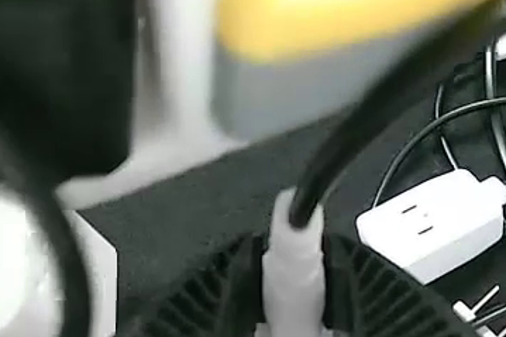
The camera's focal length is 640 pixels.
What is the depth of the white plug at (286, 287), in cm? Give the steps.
Real span: about 1.2 cm
Edge pixels: (262, 287), (324, 287)
Span in the image = 324 - 262 = 62 px
Depth = focal length * real span / span in the image = 640 * 1.2 / 62 = 12.4 cm
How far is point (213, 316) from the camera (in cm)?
10.2
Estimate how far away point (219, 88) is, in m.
0.064
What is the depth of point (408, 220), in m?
0.234
